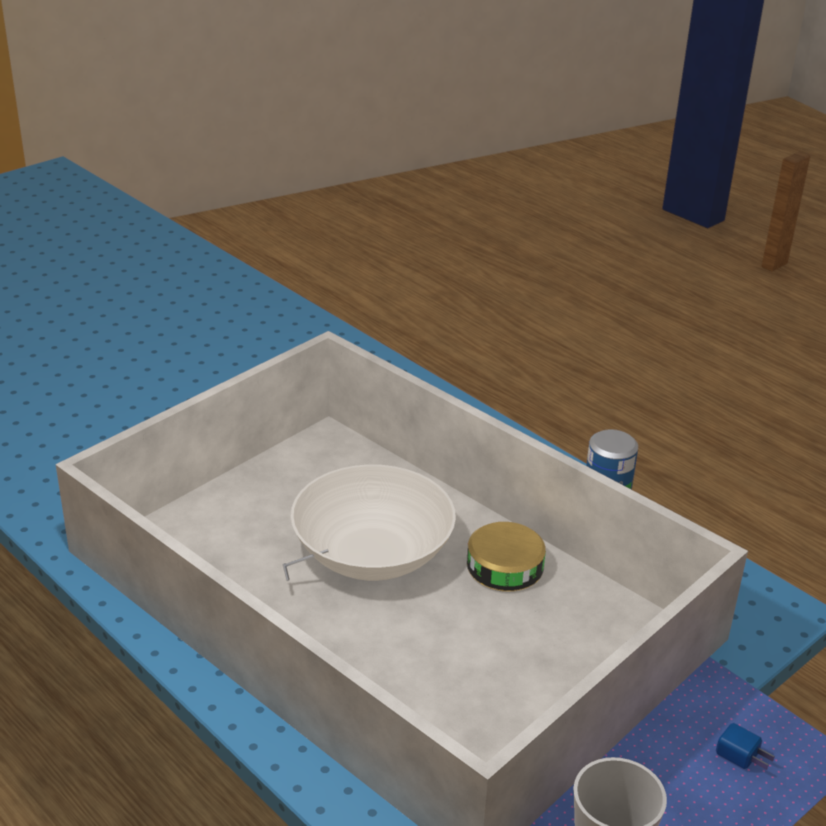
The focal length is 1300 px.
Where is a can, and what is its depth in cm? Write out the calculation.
Location: (505, 556)
Edges: (468, 553), (544, 559)
Size in pixels = sqrt((544 - 468)^2 + (559 - 553)^2) = 76 px
Real size ≈ 8.3 cm
Depth = focal length * real size / size in pixels = 1300 * 8.3 / 76 = 142.0 cm
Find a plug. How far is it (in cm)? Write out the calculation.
Location: (742, 747)
Edges: (737, 765), (754, 734)
Size in pixels = sqrt((754 - 737)^2 + (765 - 734)^2) = 35 px
Real size ≈ 3.3 cm
Depth = focal length * real size / size in pixels = 1300 * 3.3 / 35 = 122.6 cm
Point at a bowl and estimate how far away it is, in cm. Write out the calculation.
Location: (372, 520)
Edges: (291, 522), (454, 522)
Size in pixels = 454 - 291 = 163 px
Real size ≈ 17.8 cm
Depth = focal length * real size / size in pixels = 1300 * 17.8 / 163 = 142.0 cm
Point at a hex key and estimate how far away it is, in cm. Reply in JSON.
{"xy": [298, 561], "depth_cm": 137.3}
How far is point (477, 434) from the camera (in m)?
1.482
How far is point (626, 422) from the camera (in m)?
2.764
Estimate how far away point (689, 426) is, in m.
2.758
